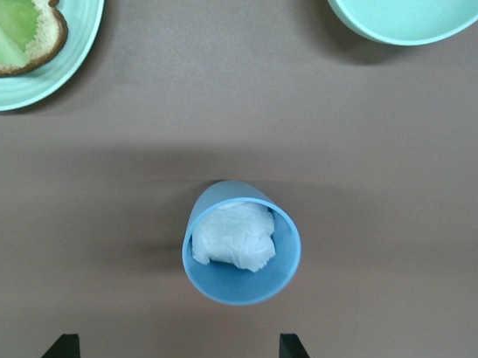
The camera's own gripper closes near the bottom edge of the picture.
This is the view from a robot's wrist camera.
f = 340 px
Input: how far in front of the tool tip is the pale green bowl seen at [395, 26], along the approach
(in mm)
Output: About 109 mm along the axis.
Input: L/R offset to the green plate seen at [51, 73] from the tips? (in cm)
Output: It's 11.1 cm to the left.
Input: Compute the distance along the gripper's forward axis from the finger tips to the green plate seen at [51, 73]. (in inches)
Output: About 4.7 in along the axis.
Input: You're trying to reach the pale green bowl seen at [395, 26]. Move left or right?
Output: My answer: right.
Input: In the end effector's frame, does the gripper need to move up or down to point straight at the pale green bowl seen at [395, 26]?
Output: You'd move up.
